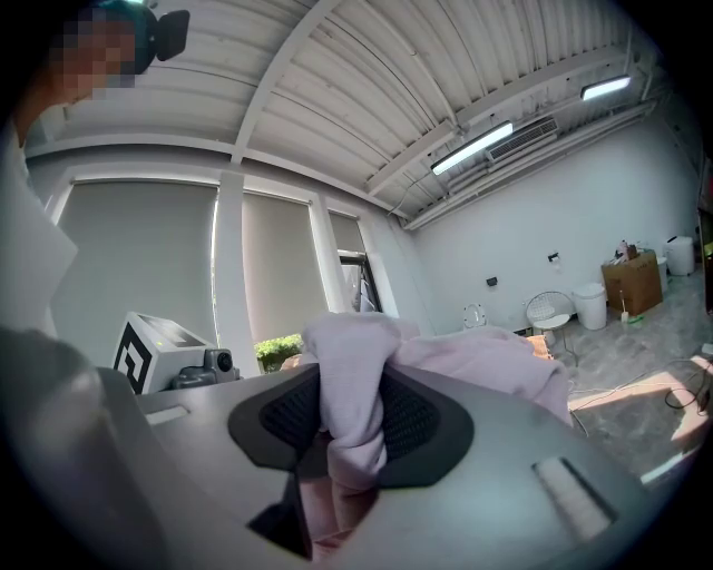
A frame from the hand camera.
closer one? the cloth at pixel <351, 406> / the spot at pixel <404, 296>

The cloth at pixel <351, 406> is nearer the lens.

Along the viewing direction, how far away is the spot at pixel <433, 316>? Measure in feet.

Close to 9.4 feet.

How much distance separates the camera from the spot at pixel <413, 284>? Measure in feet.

Maybe 8.8 feet.

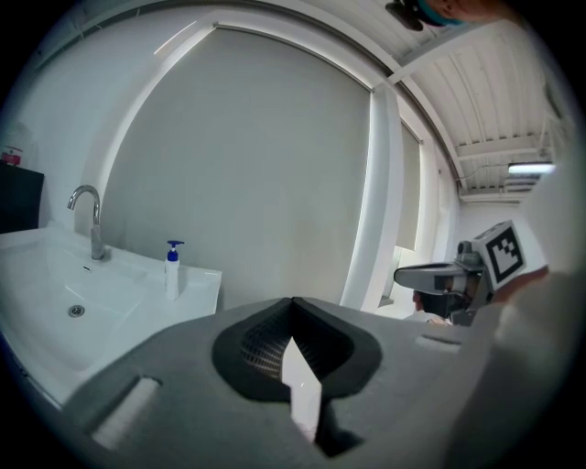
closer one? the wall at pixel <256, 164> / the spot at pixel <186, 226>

The spot at pixel <186, 226> is nearer the lens.

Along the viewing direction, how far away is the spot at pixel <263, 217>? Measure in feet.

Close to 2.1 feet.

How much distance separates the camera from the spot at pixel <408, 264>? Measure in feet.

Maybe 4.3 feet.

